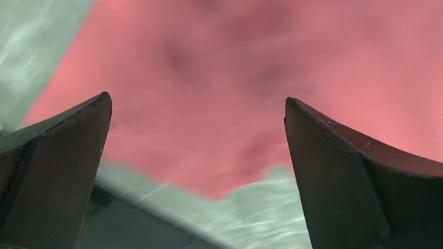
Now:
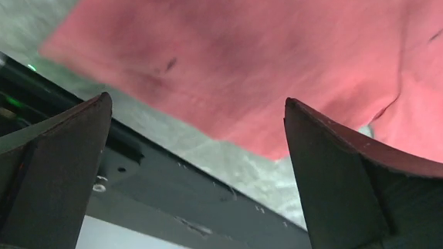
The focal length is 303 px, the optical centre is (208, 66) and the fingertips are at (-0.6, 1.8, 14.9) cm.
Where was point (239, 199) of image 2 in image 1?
[198, 243]
